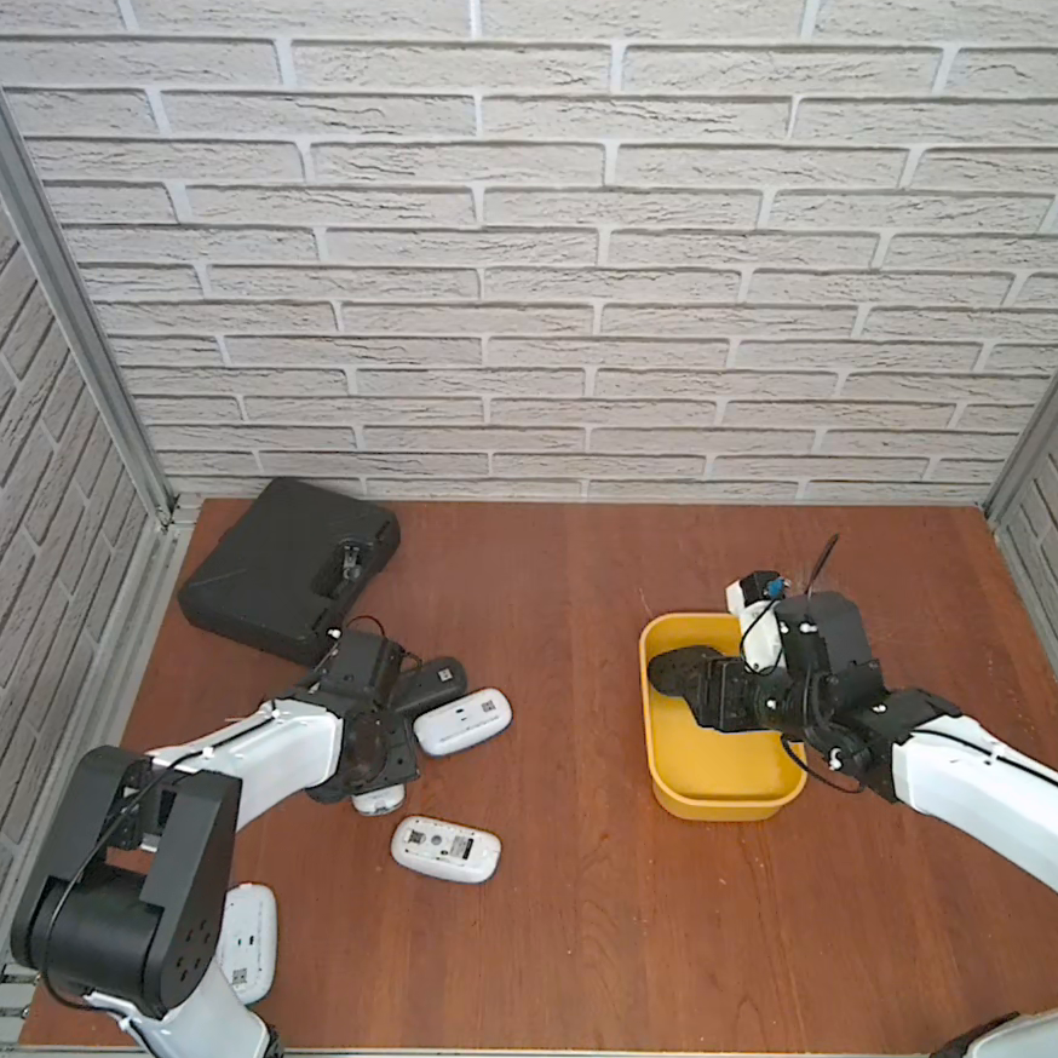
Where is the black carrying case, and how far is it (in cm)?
(280, 579), 107.0 cm
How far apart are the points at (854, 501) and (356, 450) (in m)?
0.71
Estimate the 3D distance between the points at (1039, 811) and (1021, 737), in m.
0.55
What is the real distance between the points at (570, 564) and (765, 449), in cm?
31.3
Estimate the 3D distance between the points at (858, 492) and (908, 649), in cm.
27.7
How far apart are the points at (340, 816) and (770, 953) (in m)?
0.46
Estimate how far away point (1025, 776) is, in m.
0.55
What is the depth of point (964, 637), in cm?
109.9
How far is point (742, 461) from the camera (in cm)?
121.5
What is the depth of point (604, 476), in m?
1.24
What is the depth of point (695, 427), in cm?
117.4
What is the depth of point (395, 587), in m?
1.14
